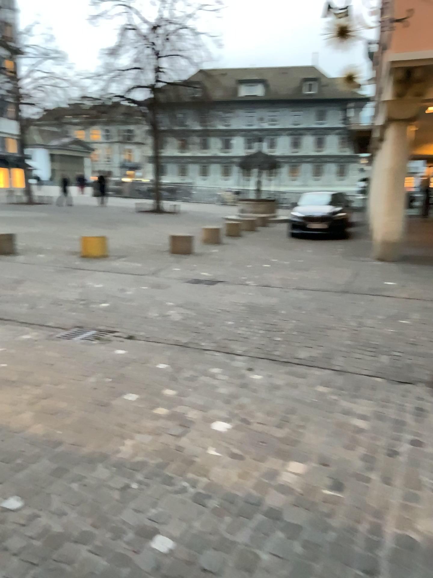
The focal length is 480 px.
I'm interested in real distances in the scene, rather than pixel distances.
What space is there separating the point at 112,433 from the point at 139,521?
782mm

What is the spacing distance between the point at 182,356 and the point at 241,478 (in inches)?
70.8

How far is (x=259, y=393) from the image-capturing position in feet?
10.8

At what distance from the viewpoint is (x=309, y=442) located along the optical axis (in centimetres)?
263

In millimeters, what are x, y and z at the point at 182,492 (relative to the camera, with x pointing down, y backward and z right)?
(937, -2160, -147)

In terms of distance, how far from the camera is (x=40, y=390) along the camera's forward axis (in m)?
3.26

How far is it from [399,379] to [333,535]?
1.90 meters

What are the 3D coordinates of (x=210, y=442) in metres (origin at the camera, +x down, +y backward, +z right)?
(0.86, -2.61, -0.03)

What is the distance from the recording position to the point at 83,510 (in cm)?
203

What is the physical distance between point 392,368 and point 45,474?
2.68 metres

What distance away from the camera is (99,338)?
14.5 ft

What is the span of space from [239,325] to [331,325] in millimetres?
928

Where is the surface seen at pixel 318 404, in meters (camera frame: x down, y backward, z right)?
(0.79, -3.12, 0.66)

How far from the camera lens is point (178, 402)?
3.12m

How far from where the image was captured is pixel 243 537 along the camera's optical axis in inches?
74.4

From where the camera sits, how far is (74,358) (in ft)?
12.8

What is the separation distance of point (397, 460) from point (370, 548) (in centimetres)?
72

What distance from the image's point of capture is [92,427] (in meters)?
2.76
